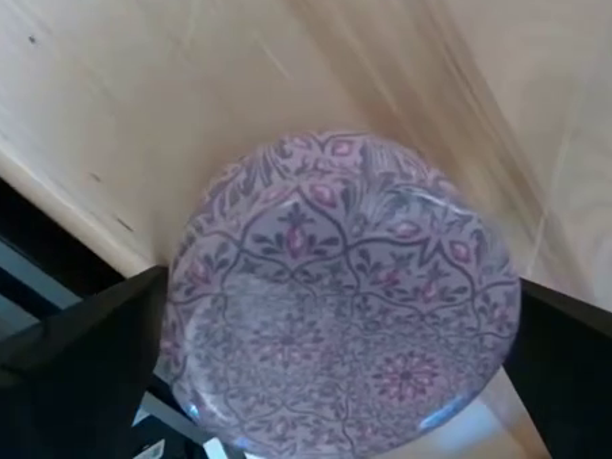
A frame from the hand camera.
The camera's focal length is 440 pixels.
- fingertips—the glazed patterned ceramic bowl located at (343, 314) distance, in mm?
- The gap is 29 mm.
